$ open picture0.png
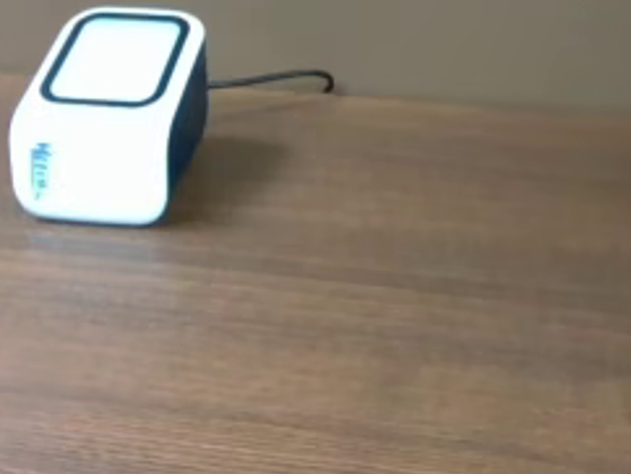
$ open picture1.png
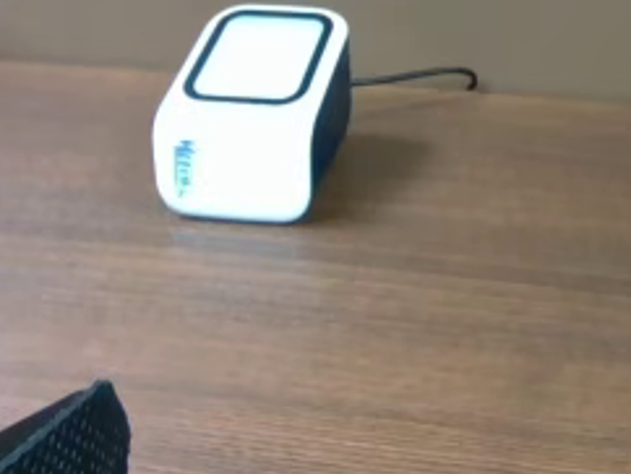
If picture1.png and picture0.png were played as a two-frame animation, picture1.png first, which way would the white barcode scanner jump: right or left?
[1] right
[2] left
[2] left
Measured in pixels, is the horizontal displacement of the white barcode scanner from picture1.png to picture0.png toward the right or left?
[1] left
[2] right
[1] left
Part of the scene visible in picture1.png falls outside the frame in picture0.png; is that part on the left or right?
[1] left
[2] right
[1] left
